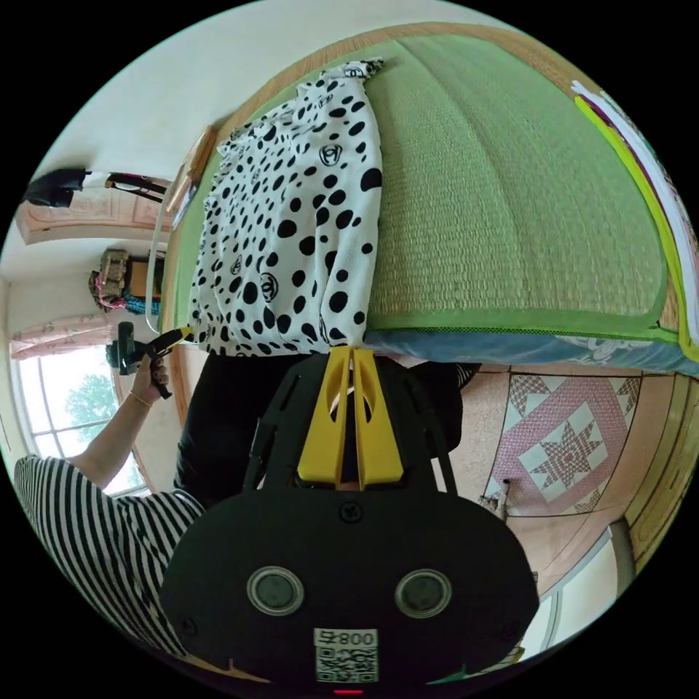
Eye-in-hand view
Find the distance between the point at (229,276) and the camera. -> 308 millimetres from the camera.
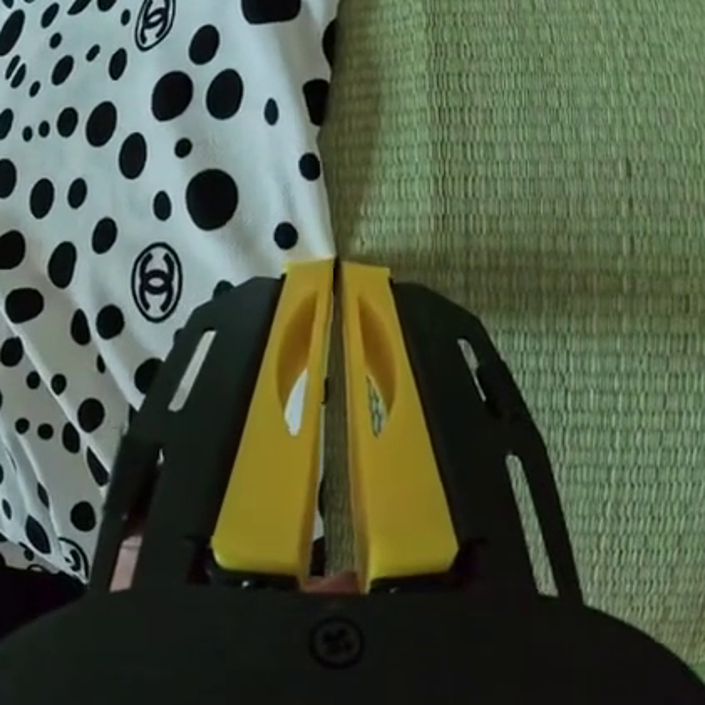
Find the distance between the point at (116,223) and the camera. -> 221 millimetres from the camera.
